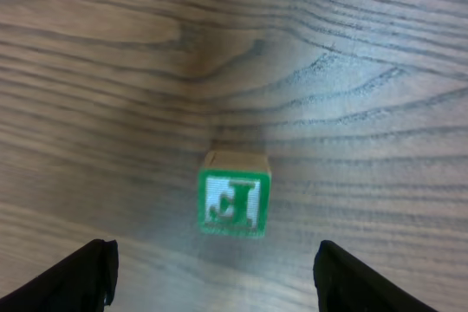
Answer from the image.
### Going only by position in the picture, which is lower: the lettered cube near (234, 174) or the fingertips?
the fingertips

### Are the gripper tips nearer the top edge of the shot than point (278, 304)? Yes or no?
yes

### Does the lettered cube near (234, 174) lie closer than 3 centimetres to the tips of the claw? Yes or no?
no

